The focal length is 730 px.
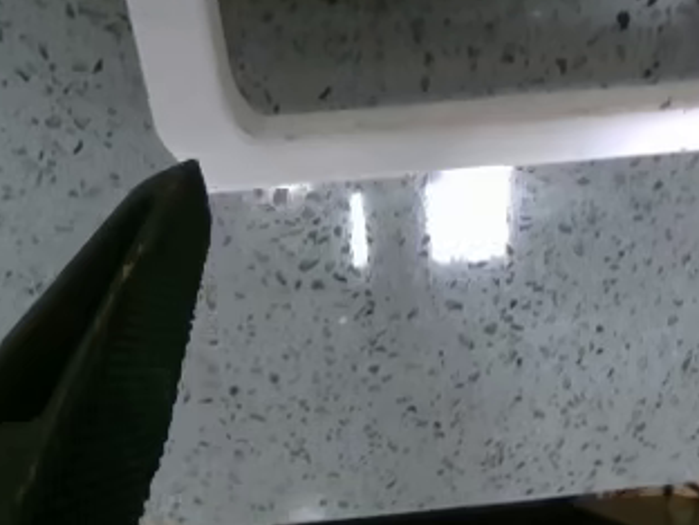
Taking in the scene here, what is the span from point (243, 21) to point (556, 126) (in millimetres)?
78

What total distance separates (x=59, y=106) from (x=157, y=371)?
0.105 m

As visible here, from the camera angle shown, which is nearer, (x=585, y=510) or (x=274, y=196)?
(x=274, y=196)

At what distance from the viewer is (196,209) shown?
117 mm

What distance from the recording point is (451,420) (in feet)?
0.744

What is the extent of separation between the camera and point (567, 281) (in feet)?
0.674

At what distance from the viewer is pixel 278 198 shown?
19.2cm

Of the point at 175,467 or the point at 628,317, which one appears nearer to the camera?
the point at 628,317

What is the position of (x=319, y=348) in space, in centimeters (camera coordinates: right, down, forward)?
(-0.8, 2.5, 21.3)

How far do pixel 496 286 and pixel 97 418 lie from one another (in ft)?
0.461

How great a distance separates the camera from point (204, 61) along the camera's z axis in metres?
0.143

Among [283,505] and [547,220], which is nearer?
[547,220]

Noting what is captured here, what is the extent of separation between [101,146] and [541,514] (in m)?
0.268

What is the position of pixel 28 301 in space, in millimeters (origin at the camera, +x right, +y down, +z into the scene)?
(-86, 10, 204)

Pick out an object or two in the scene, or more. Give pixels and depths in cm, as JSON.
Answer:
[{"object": "handle bar", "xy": [478, 151], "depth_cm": 15.3}]

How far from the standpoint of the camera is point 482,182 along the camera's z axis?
0.626 ft

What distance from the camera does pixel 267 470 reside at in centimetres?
23.3

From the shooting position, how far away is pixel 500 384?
22.1cm
